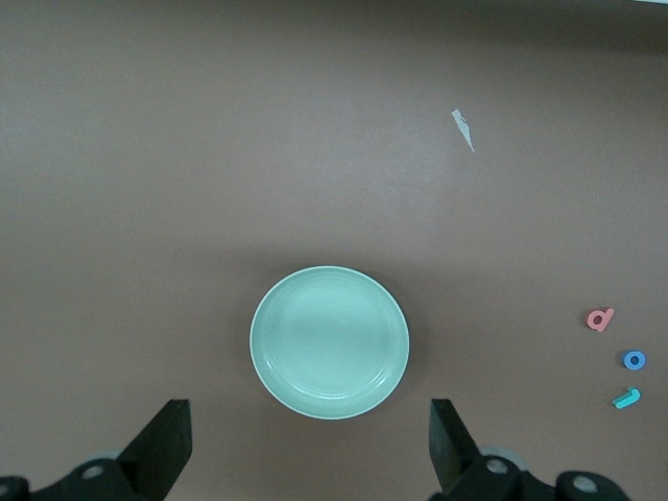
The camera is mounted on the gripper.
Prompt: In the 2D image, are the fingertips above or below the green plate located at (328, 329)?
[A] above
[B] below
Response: B

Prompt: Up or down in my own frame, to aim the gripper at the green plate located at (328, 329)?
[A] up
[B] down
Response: B

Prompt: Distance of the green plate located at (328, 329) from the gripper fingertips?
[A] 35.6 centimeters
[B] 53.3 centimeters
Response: A

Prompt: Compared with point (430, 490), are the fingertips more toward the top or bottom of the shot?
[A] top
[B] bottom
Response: A

